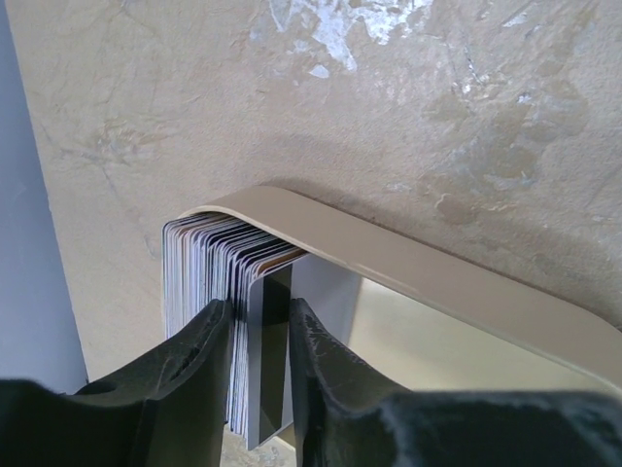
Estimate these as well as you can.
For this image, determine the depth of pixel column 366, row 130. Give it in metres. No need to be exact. 0.16
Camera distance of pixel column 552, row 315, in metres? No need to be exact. 0.13
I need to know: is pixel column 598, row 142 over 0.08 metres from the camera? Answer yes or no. Yes
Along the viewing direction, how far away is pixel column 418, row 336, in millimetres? 184
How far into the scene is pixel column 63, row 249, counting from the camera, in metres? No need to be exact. 0.31
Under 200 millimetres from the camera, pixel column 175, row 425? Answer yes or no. Yes
